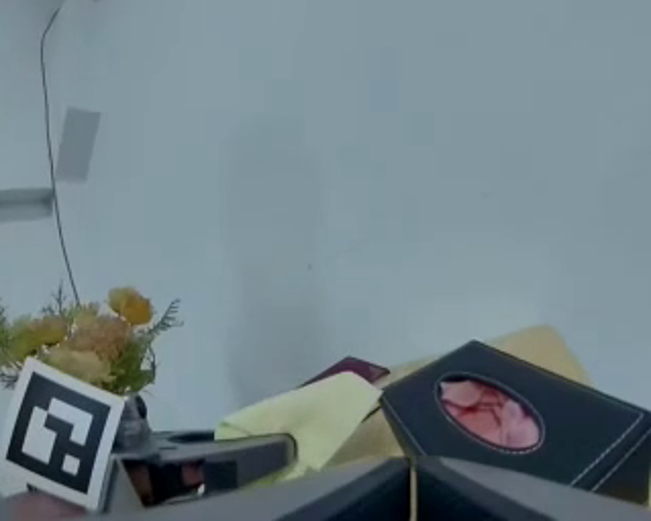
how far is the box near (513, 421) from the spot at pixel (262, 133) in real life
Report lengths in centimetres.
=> My estimate is 60.7 cm.
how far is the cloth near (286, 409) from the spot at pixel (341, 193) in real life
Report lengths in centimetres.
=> My estimate is 38.7 cm.
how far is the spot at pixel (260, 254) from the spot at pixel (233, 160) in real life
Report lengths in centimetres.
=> My estimate is 19.4 cm.
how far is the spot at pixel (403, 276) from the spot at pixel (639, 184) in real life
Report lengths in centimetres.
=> My estimate is 42.8 cm.
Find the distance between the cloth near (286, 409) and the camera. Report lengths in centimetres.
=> 23.6 cm.
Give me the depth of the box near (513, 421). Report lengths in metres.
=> Close to 0.157 m.
